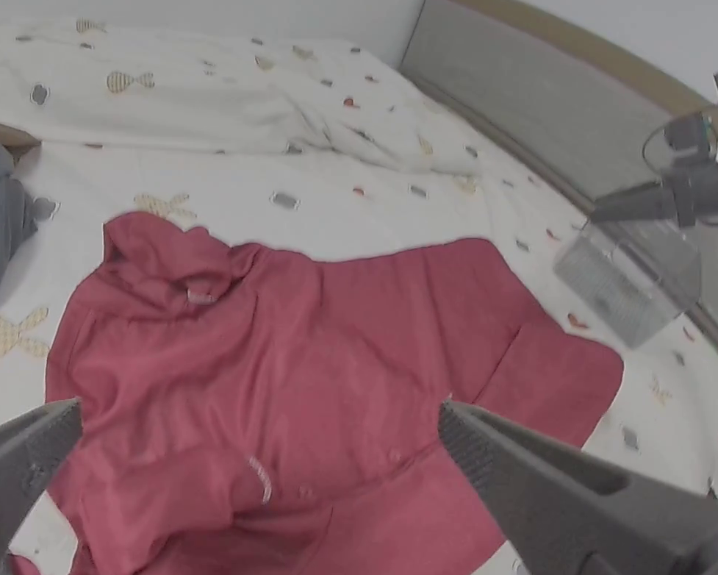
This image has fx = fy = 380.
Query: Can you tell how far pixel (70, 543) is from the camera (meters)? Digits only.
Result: 0.180
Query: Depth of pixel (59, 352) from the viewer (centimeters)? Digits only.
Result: 24.7
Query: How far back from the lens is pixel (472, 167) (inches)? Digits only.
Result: 32.1
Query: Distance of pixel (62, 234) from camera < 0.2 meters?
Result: Nope
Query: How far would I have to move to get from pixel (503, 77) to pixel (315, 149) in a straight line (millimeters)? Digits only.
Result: 782
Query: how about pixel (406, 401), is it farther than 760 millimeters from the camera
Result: Nope
